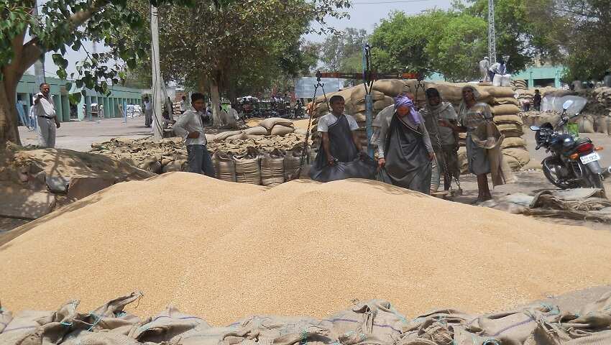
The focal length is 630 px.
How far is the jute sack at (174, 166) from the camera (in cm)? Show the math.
Opposite edges: (162, 167), (187, 165)
Physical size ≈ 32.4 cm
Size in pixels = √((187 - 162)² + (167 - 165)²) = 25 px
Depth = focal length × physical size / size in pixels = 630 × 32.4 / 25 = 816.5 cm
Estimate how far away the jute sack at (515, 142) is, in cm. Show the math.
Opposite edges: (501, 143), (526, 142)
Physical size ≈ 36.5 cm
Size in pixels = √((526 - 501)² + (143 - 142)²) = 25 px
Depth = focal length × physical size / size in pixels = 630 × 36.5 / 25 = 919.8 cm
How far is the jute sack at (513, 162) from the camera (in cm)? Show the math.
Opposite edges: (504, 154), (519, 169)
Physical size ≈ 31.5 cm
Size in pixels = √((519 - 504)² + (169 - 154)²) = 21 px
Depth = focal length × physical size / size in pixels = 630 × 31.5 / 21 = 945.0 cm
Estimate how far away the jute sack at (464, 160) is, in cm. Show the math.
Opposite edges: (461, 146), (465, 174)
Physical size ≈ 39.5 cm
Size in pixels = √((465 - 461)² + (174 - 146)²) = 28 px
Depth = focal length × physical size / size in pixels = 630 × 39.5 / 28 = 888.8 cm
